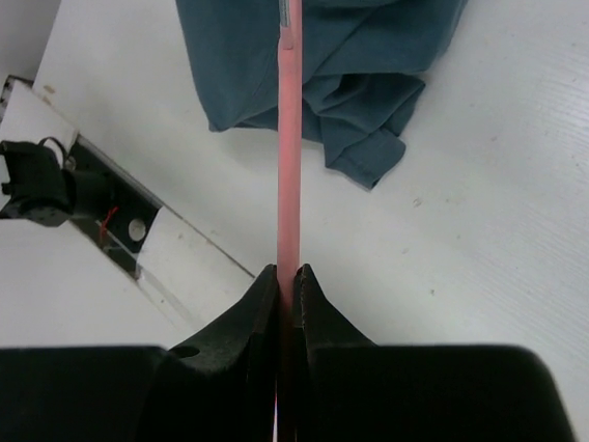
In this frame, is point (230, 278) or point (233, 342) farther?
point (230, 278)

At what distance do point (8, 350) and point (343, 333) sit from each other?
0.060m

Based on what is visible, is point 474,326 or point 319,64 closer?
point 319,64

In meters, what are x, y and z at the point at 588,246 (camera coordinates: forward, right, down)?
(0.312, 0.230, 0.020)

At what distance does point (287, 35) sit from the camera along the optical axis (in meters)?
0.124

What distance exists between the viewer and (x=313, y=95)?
329mm

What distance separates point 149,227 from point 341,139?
0.292 m

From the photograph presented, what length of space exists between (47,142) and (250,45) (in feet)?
1.687

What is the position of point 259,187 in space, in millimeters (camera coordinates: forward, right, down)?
(459, -38, -38)

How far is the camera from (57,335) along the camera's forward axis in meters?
0.639

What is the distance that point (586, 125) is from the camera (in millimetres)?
312

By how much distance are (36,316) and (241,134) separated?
479mm

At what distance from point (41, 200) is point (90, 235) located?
151 mm

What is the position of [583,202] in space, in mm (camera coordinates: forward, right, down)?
(314, 228, -14)

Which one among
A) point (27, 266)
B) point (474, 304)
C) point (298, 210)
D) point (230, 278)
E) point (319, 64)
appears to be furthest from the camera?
point (27, 266)

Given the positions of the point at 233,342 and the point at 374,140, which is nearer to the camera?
the point at 233,342

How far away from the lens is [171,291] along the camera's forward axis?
52.3 centimetres

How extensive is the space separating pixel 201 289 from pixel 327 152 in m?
0.231

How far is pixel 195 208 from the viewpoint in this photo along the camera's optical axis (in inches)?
19.84

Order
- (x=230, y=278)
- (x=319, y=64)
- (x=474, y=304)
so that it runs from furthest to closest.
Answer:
(x=230, y=278)
(x=474, y=304)
(x=319, y=64)

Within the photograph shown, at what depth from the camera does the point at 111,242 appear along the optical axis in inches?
22.90

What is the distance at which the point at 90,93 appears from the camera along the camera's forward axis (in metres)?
0.599

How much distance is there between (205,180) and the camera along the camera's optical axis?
0.497m
